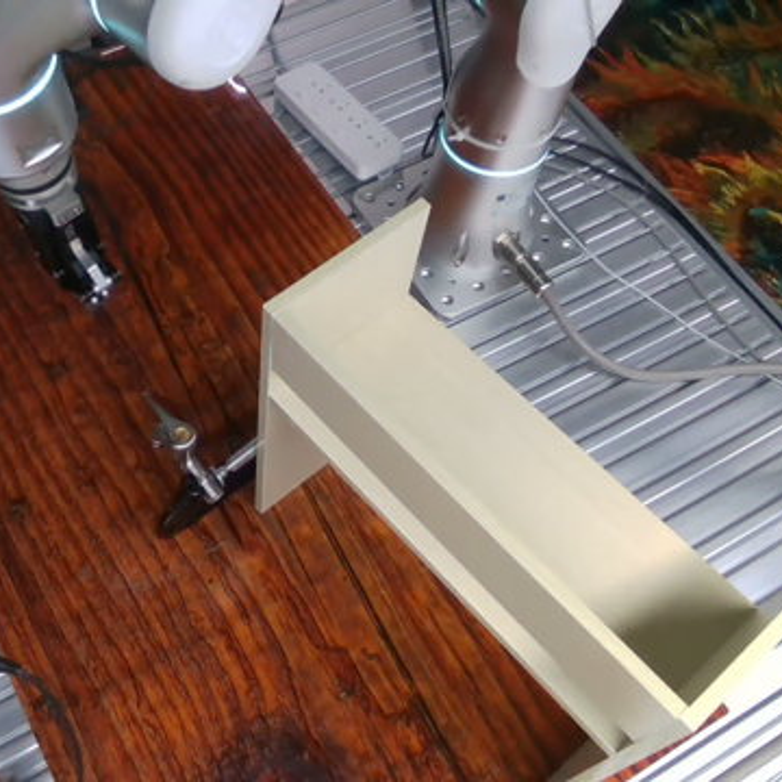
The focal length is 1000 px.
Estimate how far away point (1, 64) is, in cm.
67.2
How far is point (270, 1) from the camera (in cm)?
64.8
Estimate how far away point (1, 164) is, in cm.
75.2
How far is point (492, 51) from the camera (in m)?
0.990
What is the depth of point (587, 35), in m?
0.961
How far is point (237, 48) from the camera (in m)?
0.656
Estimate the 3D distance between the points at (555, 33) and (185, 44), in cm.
45.6
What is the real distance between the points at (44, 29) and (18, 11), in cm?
5.4
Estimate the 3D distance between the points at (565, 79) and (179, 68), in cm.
52.9
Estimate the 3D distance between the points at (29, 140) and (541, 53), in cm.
50.5
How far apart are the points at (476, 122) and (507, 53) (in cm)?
9.8
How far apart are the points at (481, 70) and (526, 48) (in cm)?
7.3
